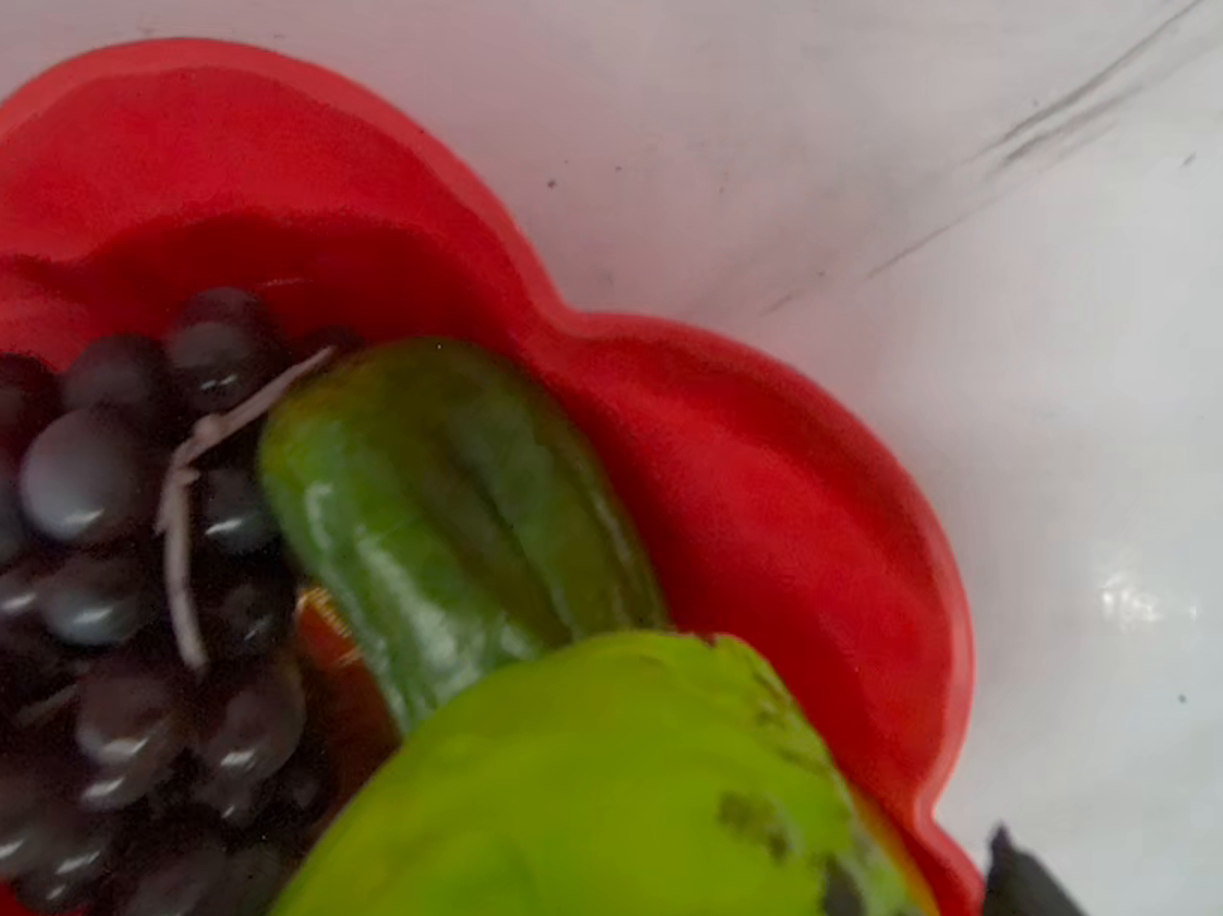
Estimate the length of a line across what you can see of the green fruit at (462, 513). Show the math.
Real size ≈ 4.3 cm
Opposite edges: (324, 584), (590, 448)
Size in pixels = √((590 − 324)² + (584 − 448)²) = 299 px
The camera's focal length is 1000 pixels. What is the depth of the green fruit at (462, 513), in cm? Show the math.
Depth = focal length × real size ÷ size in pixels = 1000 × 4.3 ÷ 299 = 14.4 cm
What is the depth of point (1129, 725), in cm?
19.4
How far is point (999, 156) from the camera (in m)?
0.16
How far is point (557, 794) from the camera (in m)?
0.07
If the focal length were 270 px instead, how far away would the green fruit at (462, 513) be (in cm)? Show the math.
Depth = focal length × real size ÷ size in pixels = 270 × 4.3 ÷ 299 = 3.9 cm
